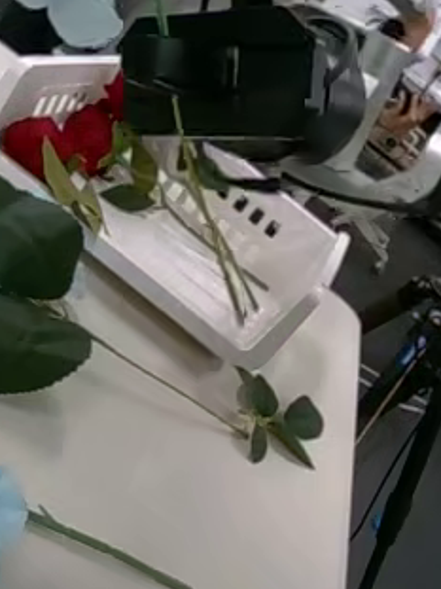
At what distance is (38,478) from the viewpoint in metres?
0.48

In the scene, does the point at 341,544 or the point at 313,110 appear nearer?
the point at 313,110

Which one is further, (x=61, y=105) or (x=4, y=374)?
(x=61, y=105)

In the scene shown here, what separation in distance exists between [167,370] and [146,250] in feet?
0.62

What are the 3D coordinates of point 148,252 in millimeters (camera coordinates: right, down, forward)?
(-79, -45, 817)

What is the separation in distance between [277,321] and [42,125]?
0.30 m

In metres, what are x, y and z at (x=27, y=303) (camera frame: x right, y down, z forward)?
(-0.139, 0.007, 0.533)

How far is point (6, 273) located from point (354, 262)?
3621mm

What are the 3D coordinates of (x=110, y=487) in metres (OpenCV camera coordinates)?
(-0.077, 0.135, 0.513)

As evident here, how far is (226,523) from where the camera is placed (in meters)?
0.56

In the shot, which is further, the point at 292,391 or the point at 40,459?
the point at 292,391

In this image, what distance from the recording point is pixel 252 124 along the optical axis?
381 mm

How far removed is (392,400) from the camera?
122.7 centimetres

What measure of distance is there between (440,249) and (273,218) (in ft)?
15.04

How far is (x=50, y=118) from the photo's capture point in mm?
746

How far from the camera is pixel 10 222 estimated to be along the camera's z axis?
0.49 metres

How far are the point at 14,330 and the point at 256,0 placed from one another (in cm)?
26.4

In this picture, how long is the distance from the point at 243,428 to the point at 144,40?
399 mm

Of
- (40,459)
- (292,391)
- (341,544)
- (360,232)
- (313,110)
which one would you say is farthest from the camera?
(360,232)

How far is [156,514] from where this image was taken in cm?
52.1

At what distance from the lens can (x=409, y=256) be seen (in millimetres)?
4665

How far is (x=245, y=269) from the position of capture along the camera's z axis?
932mm

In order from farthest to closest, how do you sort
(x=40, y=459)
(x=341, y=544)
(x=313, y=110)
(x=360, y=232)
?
(x=360, y=232), (x=341, y=544), (x=40, y=459), (x=313, y=110)
